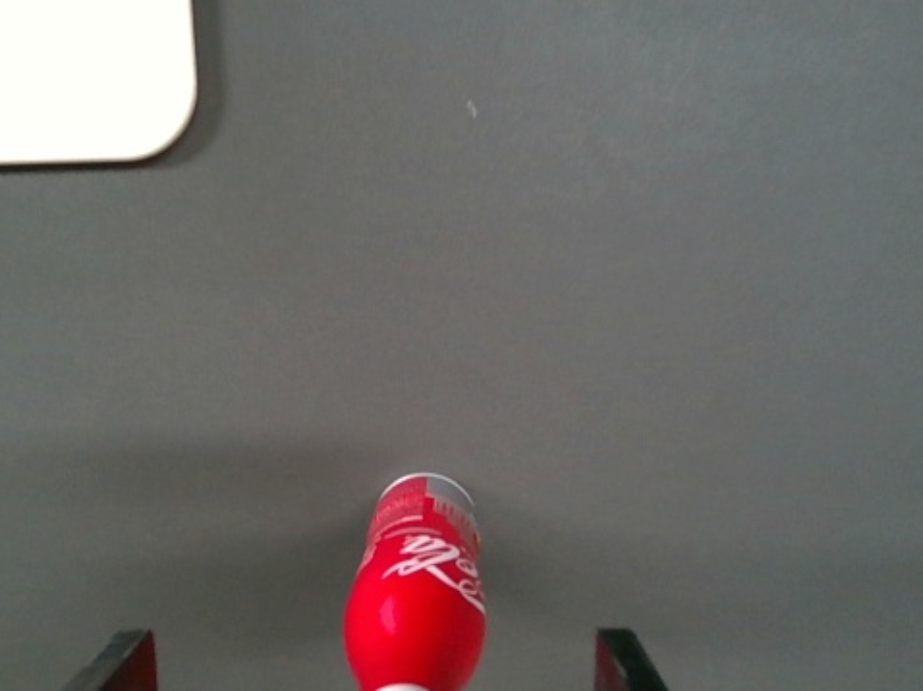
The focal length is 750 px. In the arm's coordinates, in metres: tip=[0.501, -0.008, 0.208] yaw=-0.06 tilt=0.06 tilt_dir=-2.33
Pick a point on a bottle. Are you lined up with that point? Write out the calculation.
Bottle: pixel (416, 616)
Where the gripper would land: (412, 420)
Gap right in the image ≈ 0.006 m
Gap up in the image ≈ -0.038 m
Image right, in the arm's axes = (cos(yaw), sin(yaw)) = (cos(-0.06), sin(-0.06)) = (0.998, -0.060)
Image up, in the arm's axes = (-sin(yaw), cos(yaw)) = (0.060, 0.998)
Move = gap right * image right + gap up * image up = 0.006 * (0.998, -0.060) + (-0.038) * (0.060, 0.998) = (0.004, -0.038) m
New position = tip + move = (0.501, -0.008) + (0.004, -0.038) = (0.505, -0.046) m
Distance to move = sqrt(0.004^2 + (-0.038)^2) = 0.038 m
Lined up (within 0.02 m)? 0.038 >= 0.02, so no
